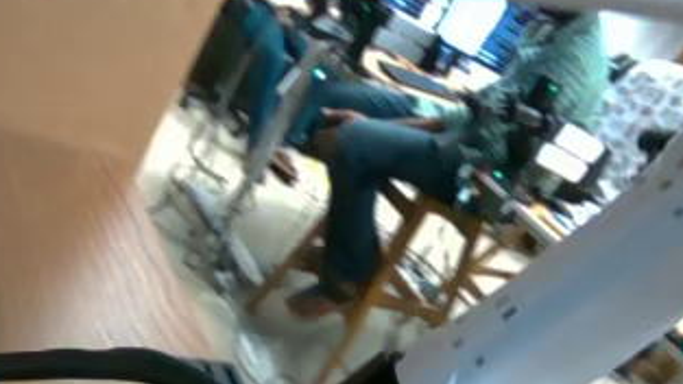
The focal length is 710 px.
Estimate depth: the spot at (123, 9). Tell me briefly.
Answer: It's 2.4 feet away.
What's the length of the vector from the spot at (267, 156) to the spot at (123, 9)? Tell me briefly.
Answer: approx 7.3 feet
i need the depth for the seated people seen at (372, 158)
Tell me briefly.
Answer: 6.7 feet, roughly.
